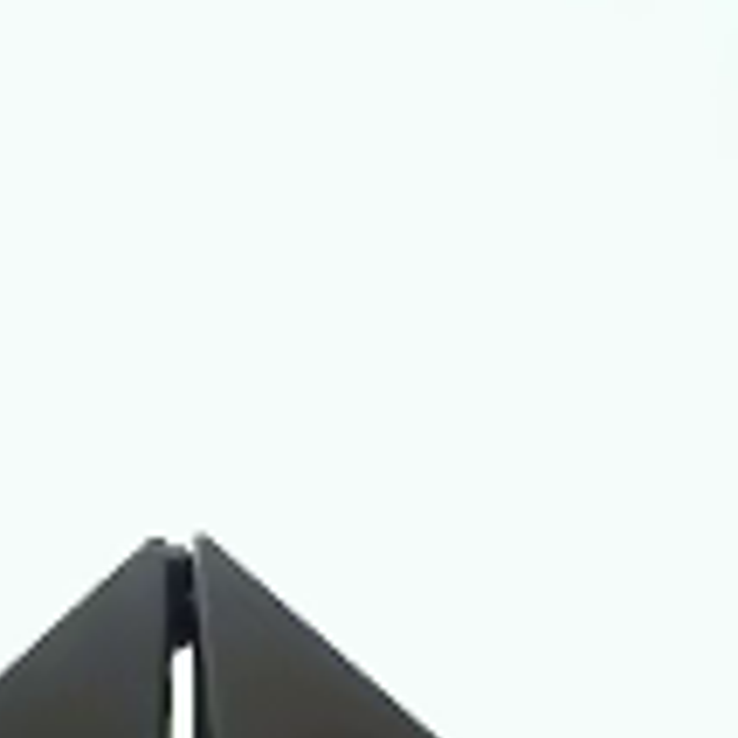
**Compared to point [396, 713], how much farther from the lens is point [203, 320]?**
Roughly 432 millimeters.

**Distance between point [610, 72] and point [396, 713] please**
Roughly 506 millimeters.

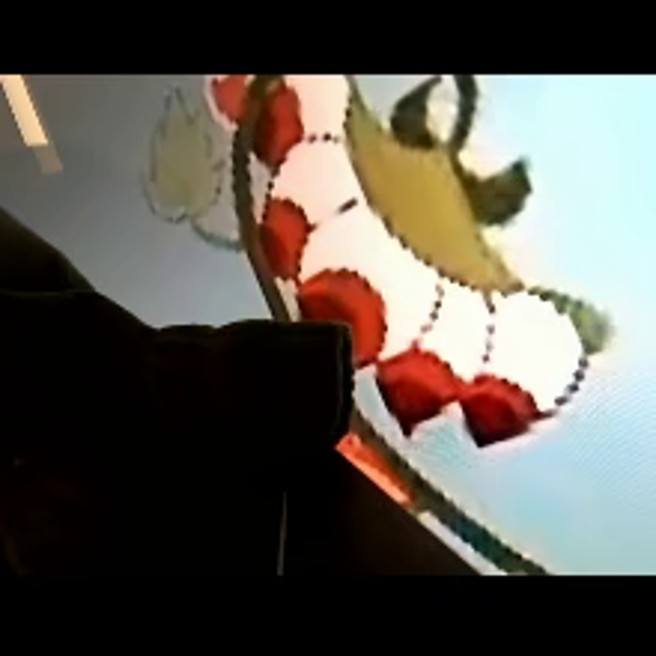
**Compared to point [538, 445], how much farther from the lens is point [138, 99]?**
Roughly 50 millimeters.

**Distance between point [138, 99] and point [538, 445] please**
Roughly 159 millimeters.

